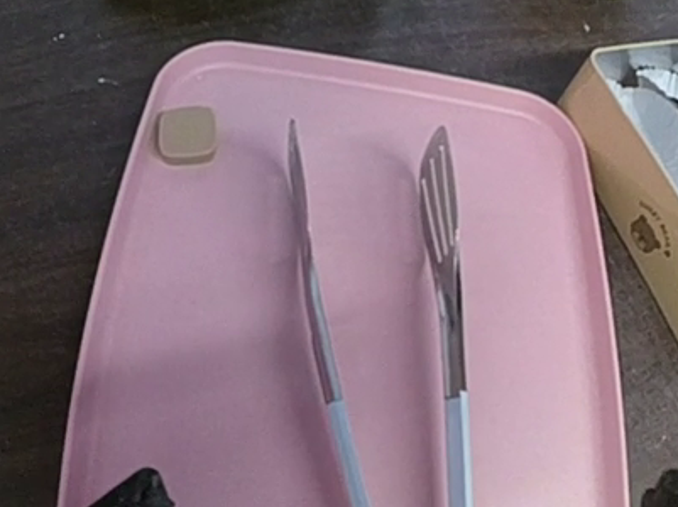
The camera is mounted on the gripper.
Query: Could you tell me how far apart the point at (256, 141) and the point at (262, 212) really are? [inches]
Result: Straight line: 1.5 inches.
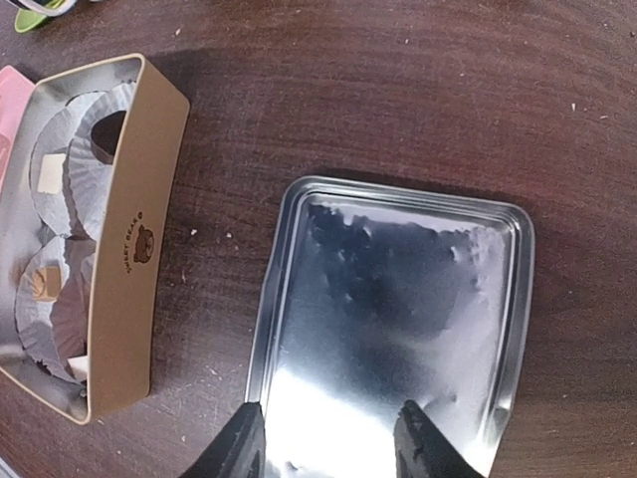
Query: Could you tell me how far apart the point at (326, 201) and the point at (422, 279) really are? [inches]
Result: Straight line: 2.3 inches.
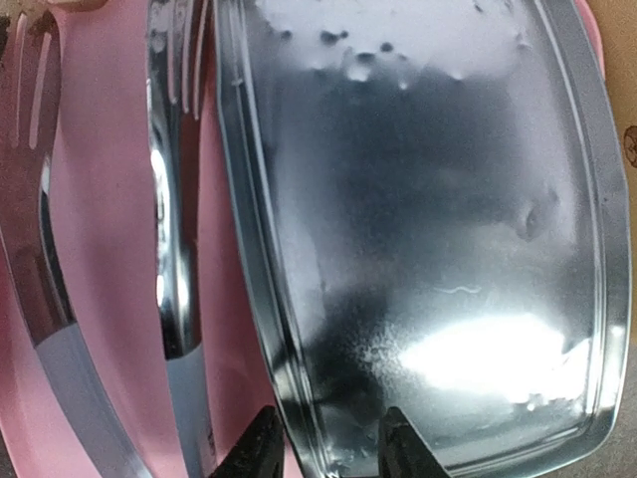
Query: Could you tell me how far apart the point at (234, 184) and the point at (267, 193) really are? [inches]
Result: Straight line: 0.4 inches.
